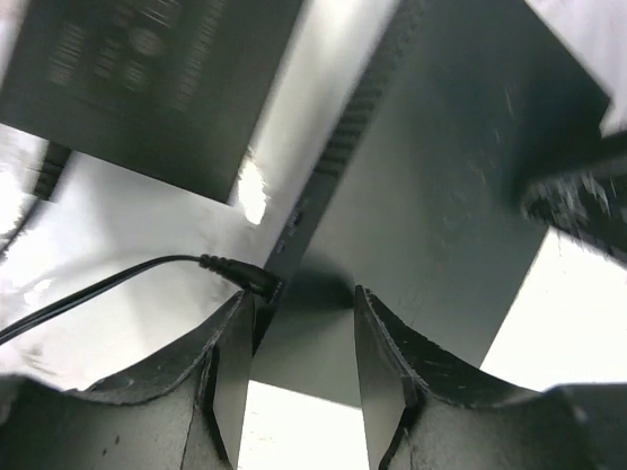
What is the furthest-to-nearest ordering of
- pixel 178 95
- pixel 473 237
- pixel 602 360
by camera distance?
pixel 602 360, pixel 473 237, pixel 178 95

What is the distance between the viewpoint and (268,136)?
0.15m

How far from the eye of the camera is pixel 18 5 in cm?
11.8

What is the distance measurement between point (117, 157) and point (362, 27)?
4.01 inches

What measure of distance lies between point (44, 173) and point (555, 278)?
0.23m

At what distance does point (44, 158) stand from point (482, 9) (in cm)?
14.0

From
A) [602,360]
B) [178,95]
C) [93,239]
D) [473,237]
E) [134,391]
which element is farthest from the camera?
[602,360]

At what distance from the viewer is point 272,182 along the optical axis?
0.16 metres

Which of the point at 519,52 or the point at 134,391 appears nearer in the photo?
the point at 134,391

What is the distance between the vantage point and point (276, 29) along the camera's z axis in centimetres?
11.2

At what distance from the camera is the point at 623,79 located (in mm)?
221

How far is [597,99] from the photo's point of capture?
17.8 cm

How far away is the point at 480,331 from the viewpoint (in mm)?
184

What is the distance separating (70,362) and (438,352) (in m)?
0.12

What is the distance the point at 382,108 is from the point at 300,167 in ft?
0.12

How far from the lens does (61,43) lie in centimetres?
9.4

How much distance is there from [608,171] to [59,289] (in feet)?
0.60

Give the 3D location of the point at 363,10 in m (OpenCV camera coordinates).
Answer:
(0.018, -0.080, 0.158)

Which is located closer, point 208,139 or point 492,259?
point 208,139

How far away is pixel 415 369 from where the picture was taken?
82mm

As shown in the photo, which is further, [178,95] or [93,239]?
[93,239]

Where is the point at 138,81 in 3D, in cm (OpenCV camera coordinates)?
(-4.0, -3.5, 10.1)

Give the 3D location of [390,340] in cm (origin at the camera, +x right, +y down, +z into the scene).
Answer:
(1.7, 2.4, 9.8)
